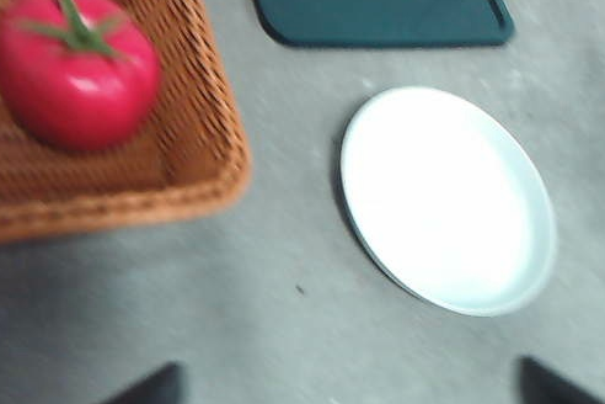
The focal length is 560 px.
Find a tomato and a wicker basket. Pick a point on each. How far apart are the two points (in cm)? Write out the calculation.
Tomato: pixel (74, 64), depth ≈ 27.0 cm
Wicker basket: pixel (214, 128), depth ≈ 31.3 cm
Gap in the image plane ≈ 6.0 cm
Depth gap = 31.3 - 27.0 = 4.3 cm
Total distance = sqrt(gap in the image plane^2 + depth gap^2) = sqrt(6.0^2 + 4.3^2) = 7.4 cm
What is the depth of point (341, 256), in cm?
38.2
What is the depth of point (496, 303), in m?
0.41
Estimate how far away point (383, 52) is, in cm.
47.7
